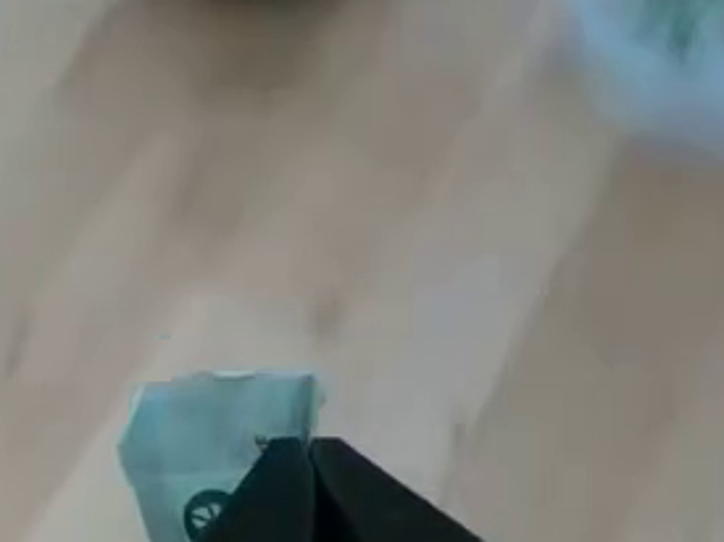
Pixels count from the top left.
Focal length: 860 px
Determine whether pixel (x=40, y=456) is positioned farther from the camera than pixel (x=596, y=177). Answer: No.
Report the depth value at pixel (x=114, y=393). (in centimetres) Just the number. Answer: 25.3
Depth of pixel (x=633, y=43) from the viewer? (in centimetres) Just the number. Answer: 24.6
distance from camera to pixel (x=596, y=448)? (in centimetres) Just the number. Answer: 25.0
